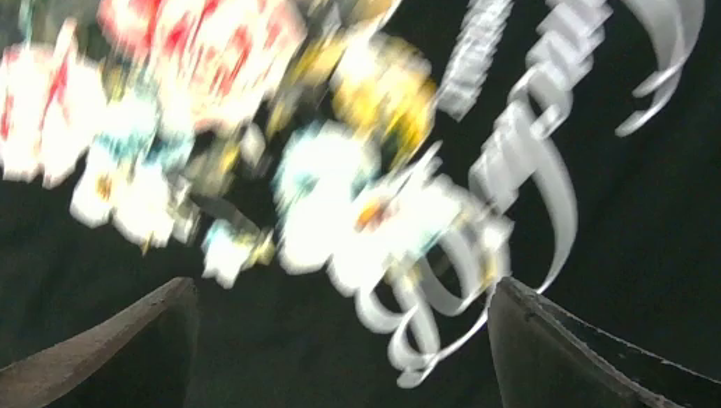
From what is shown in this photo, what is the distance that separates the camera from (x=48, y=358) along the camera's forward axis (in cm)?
9.2

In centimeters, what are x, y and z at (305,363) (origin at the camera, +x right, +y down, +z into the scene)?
(-2.1, 5.9, 22.2)

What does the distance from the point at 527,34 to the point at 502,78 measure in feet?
0.051

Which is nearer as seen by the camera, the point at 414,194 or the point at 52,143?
the point at 414,194

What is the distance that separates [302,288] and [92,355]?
0.416ft

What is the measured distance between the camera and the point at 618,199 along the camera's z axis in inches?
7.54

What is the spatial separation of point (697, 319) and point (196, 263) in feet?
0.567

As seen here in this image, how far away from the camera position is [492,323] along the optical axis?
5.73 inches

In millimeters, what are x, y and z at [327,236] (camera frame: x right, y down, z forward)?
(-12, 12, 214)

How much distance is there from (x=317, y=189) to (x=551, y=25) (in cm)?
9.2

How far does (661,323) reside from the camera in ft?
0.634

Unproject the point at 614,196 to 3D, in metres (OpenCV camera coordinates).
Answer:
(0.080, -0.002, 0.192)

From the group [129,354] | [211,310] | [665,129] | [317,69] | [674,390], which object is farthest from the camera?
[211,310]

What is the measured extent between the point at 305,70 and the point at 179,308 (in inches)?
4.18

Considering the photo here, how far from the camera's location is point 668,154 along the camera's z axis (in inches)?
7.35

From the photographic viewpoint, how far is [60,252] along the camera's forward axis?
24.0 cm

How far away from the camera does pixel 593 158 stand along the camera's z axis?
0.629ft

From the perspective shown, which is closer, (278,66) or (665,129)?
(665,129)

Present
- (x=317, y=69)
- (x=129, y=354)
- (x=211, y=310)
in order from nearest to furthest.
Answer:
1. (x=129, y=354)
2. (x=317, y=69)
3. (x=211, y=310)

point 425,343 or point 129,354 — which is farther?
point 425,343

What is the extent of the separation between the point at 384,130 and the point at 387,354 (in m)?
0.079

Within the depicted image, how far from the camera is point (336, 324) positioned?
21.7 centimetres

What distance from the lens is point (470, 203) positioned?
202 mm
